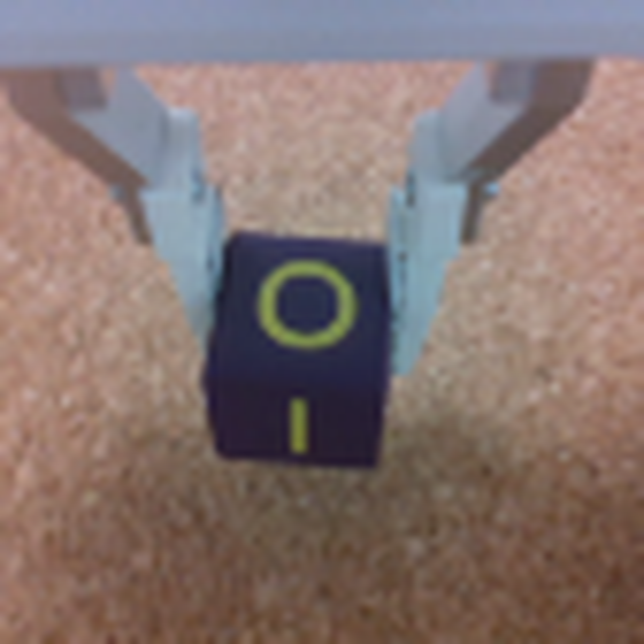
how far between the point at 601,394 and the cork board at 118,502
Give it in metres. Around 0.131 m.
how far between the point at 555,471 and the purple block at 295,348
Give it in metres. Around 0.083 m.
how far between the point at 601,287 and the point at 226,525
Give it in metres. Around 0.133 m.
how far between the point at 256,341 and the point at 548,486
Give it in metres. Around 0.088 m.
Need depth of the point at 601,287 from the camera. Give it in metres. The point at 601,287 sits about 0.247 m away.
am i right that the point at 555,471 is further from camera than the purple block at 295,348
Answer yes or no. yes
